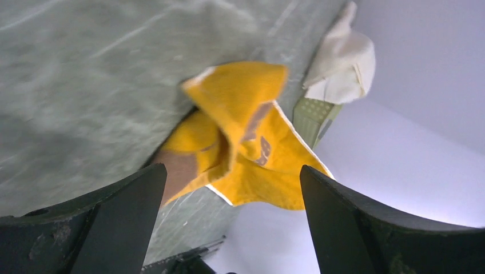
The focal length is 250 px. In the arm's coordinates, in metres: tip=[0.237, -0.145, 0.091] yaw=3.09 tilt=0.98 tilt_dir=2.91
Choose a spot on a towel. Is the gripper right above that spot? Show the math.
Towel: pixel (234, 150)
Spot straight below the gripper: (137, 105)
Gap right in the image ≈ 0.034 m
Gap up in the image ≈ -0.056 m
Image right, in the arm's axes = (cos(yaw), sin(yaw)) = (cos(3.09), sin(3.09)) = (-0.999, 0.052)
Image up, in the arm's axes = (-sin(yaw), cos(yaw)) = (-0.052, -0.999)
Move = gap right × image right + gap up × image up = 0.034 × (-0.999, 0.052) + (-0.056) × (-0.052, -0.999) = (-0.031, 0.058) m
Target = tip + move = (0.237, -0.145) + (-0.031, 0.058) = (0.206, -0.087) m
Length of the move = √((-0.031)² + 0.058²) = 0.066 m
Lined up (within 0.02 m)? 0.066 ≥ 0.02, so no
